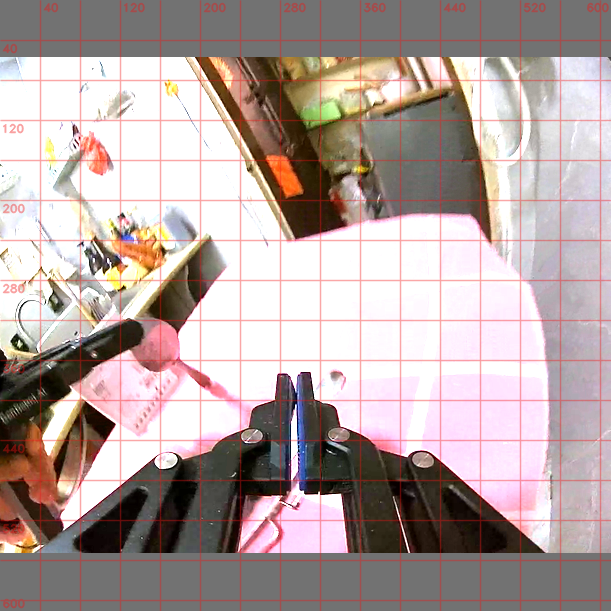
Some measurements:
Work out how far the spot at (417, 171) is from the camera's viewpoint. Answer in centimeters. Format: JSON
{"value_cm": 94.3}
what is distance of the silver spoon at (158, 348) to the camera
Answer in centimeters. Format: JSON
{"value_cm": 17.0}
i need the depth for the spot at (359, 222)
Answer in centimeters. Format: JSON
{"value_cm": 165.9}
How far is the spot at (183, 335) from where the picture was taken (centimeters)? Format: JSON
{"value_cm": 42.0}
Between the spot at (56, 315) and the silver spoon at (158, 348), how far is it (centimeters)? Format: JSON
{"value_cm": 102.1}
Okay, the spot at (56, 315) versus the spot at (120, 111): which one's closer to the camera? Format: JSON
{"value": "spot at (120, 111)"}
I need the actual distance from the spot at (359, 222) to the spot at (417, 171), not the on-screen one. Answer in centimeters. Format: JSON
{"value_cm": 72.4}
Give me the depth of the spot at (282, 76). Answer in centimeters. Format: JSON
{"value_cm": 138.8}
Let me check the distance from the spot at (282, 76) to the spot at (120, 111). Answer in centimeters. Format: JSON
{"value_cm": 130.2}
